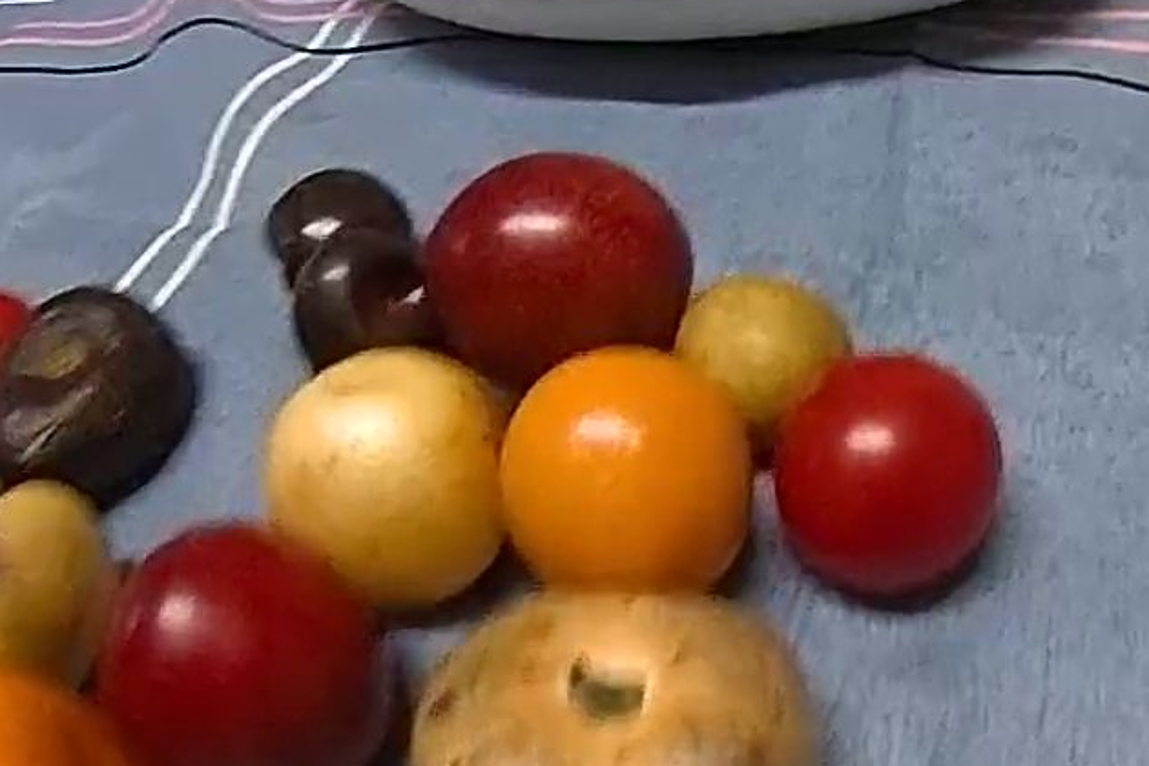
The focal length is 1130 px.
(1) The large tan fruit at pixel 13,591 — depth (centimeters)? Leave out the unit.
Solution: 13.6
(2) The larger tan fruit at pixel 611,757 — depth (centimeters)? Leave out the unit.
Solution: 11.4
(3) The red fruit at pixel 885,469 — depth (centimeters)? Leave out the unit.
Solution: 14.1
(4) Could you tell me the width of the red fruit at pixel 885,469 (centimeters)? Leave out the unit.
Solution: 3.0
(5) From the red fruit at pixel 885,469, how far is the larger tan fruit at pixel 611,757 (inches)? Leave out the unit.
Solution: 2.1
